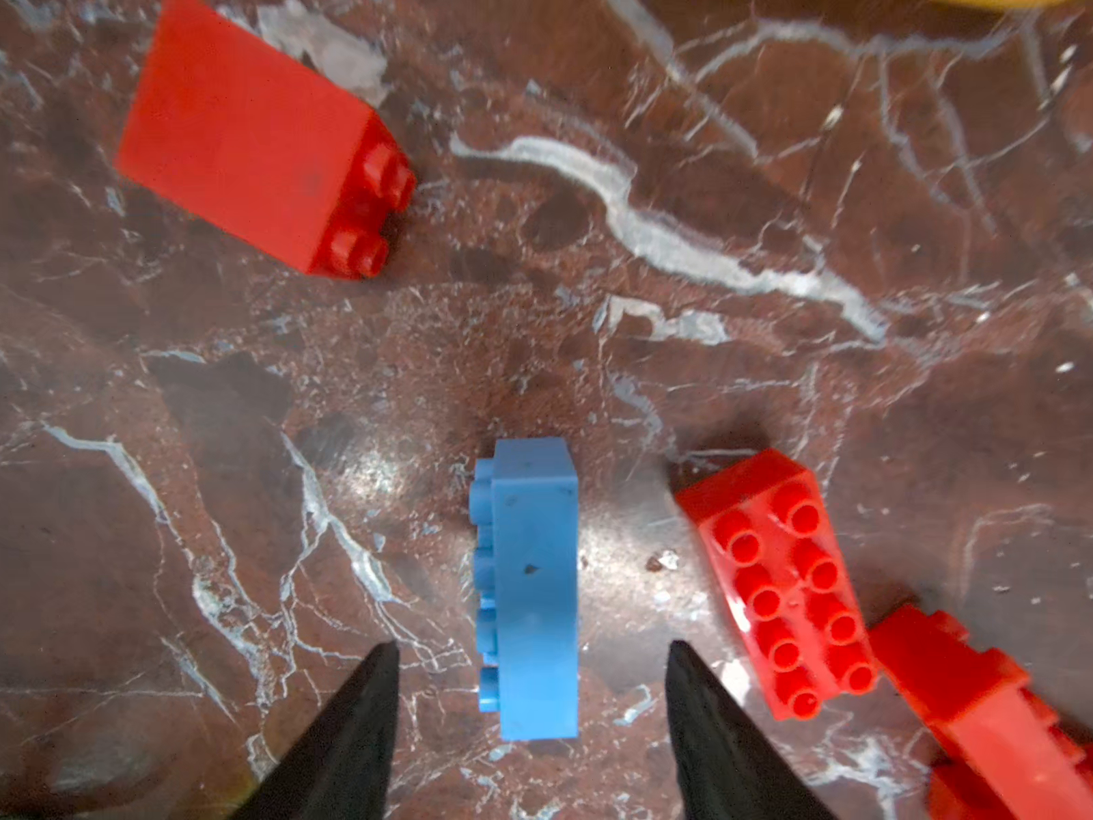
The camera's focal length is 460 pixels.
Someone told to hand over the left one of the short red lego at 753,508 and the blue lego at 526,482, as seen in this photo, gives the short red lego at 753,508. Was that wrong? Yes.
If the robot kept only the right half of the image, would the short red lego at 753,508 still be visible? Yes.
